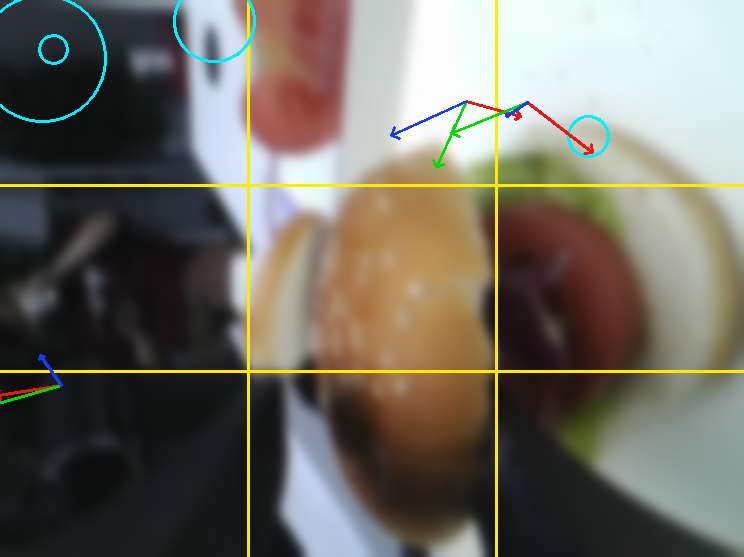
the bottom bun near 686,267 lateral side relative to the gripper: Right.
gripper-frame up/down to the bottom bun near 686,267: 2.9 centimeters up.
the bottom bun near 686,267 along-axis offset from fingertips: 1.3 centimeters.
